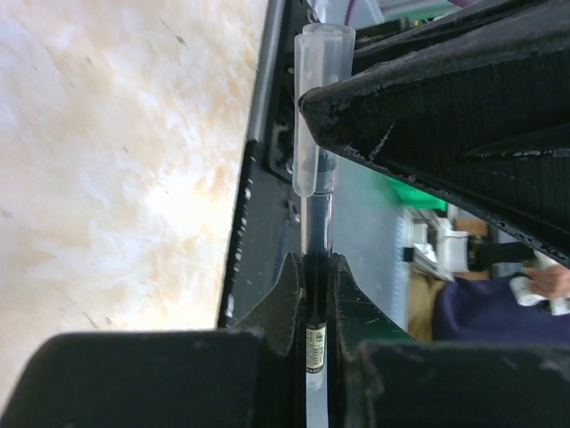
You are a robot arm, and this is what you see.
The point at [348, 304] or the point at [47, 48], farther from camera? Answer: the point at [47, 48]
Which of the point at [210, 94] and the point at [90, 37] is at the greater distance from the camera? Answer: the point at [210, 94]
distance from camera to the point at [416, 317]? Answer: approx. 962 mm
